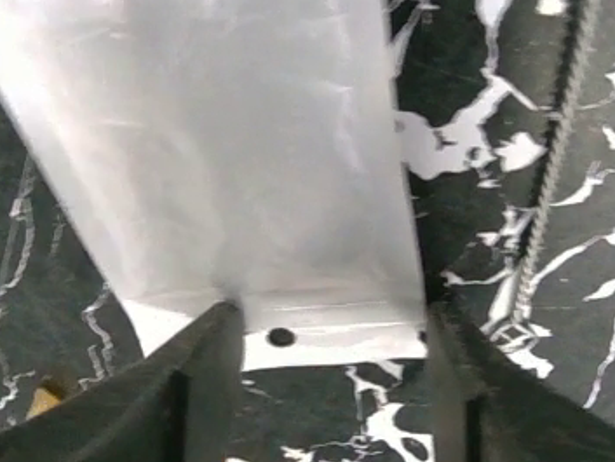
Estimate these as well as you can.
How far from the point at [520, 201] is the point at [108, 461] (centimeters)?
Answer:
8.3 centimeters.
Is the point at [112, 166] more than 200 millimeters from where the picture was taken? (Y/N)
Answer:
N.
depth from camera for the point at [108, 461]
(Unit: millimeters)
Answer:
76 millimeters.
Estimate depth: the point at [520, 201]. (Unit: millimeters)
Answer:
130 millimeters.
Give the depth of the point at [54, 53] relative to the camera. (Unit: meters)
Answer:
0.123 meters.
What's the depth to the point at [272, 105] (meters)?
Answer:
0.123 meters.
